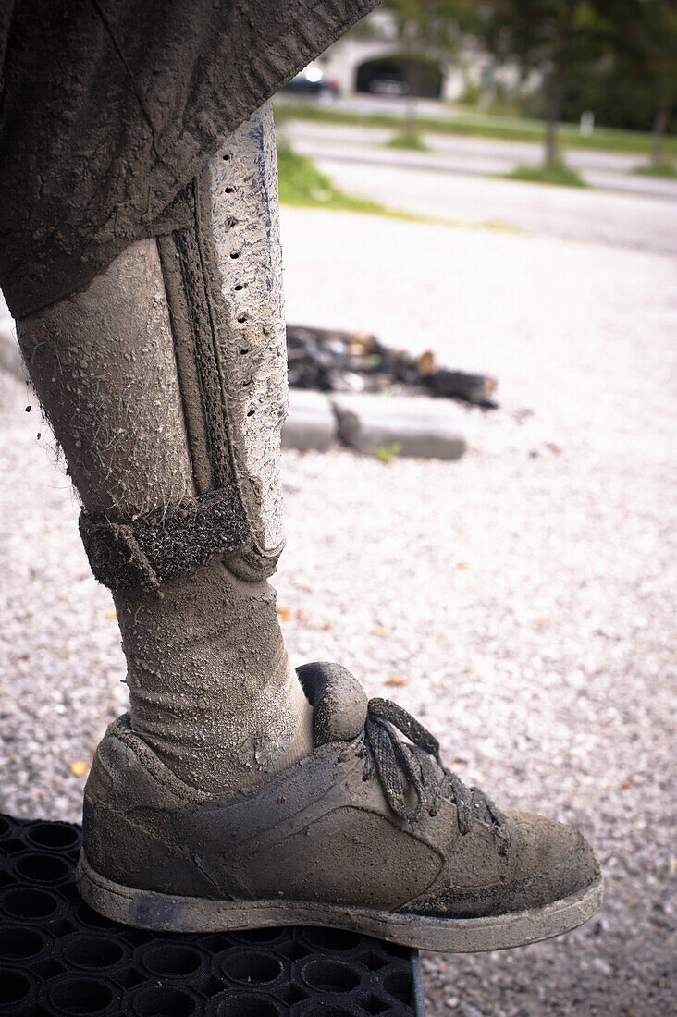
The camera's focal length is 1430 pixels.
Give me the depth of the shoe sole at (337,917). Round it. 35 in
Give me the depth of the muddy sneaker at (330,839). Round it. 34 in
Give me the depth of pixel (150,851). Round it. 34 in
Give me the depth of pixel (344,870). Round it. 35 in
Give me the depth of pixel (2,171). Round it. 28 in
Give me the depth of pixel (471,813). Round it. 36 in
